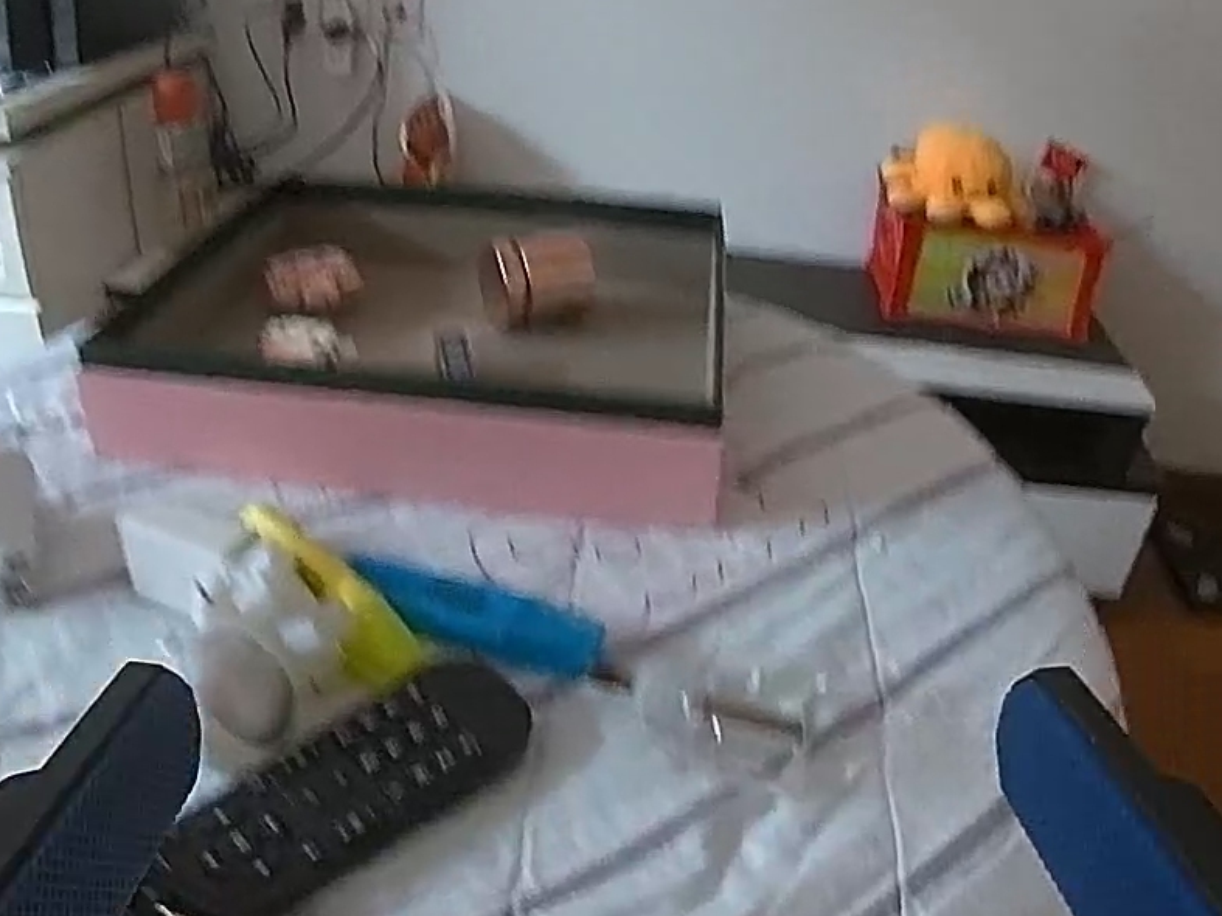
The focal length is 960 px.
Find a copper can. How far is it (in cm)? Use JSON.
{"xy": [536, 283], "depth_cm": 48.7}
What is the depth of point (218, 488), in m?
0.379
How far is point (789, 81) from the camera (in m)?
1.337
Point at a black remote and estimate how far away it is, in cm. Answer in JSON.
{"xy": [451, 732], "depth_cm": 26.4}
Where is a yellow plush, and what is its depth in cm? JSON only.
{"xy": [960, 177], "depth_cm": 119.0}
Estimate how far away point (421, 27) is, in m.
1.358
